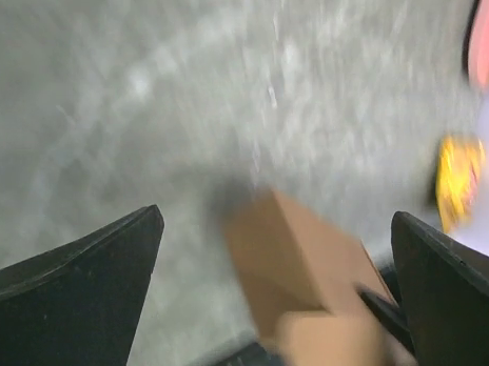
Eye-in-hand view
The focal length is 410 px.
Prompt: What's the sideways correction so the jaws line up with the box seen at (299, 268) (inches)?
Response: right: 0.4

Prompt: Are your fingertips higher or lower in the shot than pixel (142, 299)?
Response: higher

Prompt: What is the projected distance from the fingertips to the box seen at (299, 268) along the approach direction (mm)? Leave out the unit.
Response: 33

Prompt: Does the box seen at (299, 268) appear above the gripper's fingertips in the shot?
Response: no

